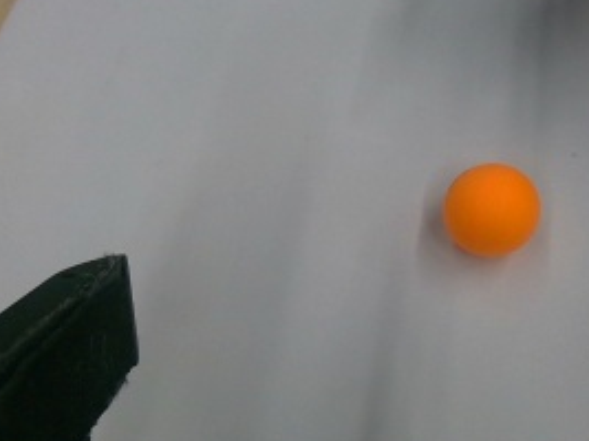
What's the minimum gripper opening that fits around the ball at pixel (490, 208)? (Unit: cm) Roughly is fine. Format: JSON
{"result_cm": 4}
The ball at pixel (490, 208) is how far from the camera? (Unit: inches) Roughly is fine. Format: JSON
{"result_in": 8}
